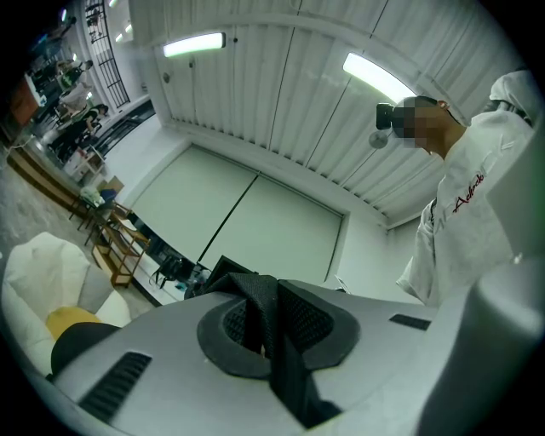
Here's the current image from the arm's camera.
Measured from the camera, the closer of the spot at [259, 174] and the spot at [260, 102] is the spot at [260, 102].
The spot at [348, 246] has a depth from the camera of 1.81 meters.
Judging by eye, the spot at [173, 223] is 1.69 meters from the camera.
